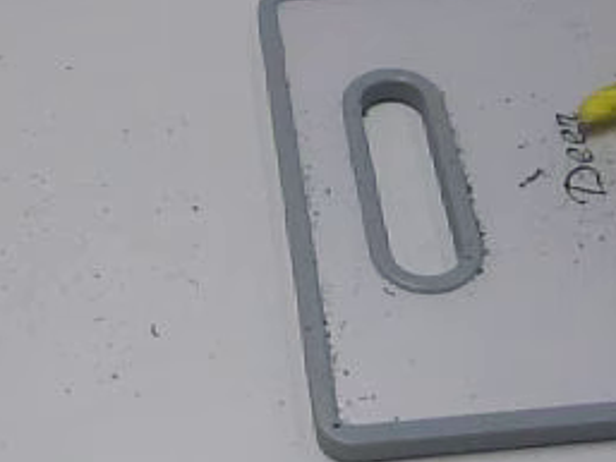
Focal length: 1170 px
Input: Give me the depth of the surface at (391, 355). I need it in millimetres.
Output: 393 mm
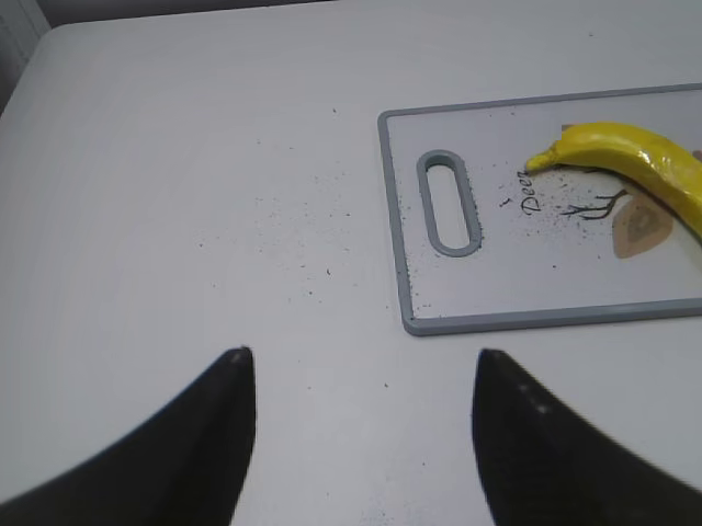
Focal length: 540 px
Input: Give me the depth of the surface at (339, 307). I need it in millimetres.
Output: 389 mm
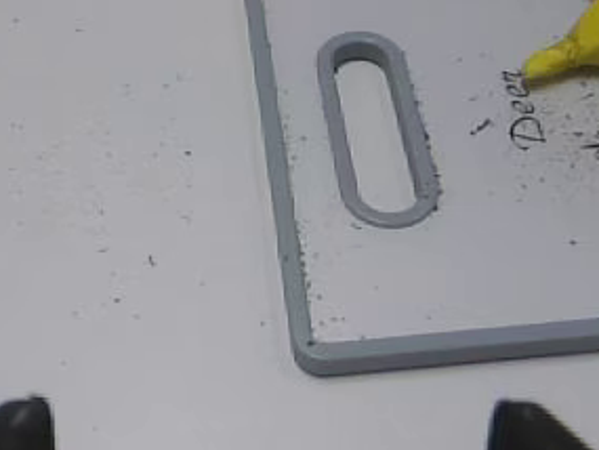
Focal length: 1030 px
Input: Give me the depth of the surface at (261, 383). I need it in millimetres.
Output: 376 mm
